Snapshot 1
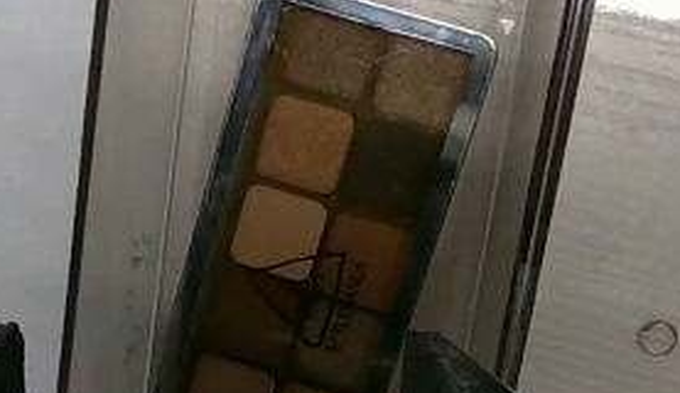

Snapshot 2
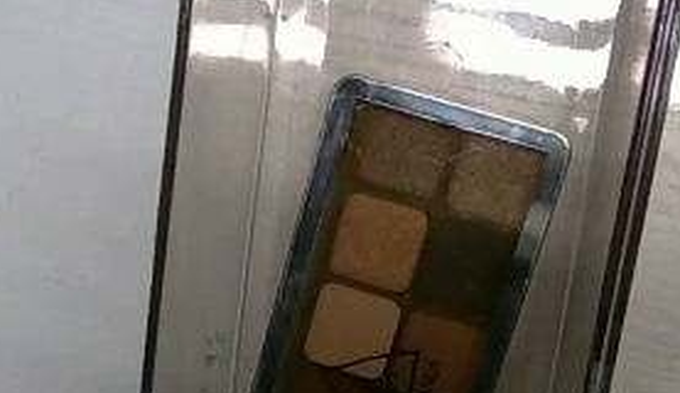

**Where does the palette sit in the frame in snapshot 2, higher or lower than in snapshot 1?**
Lower.

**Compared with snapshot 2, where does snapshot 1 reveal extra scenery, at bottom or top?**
Bottom.

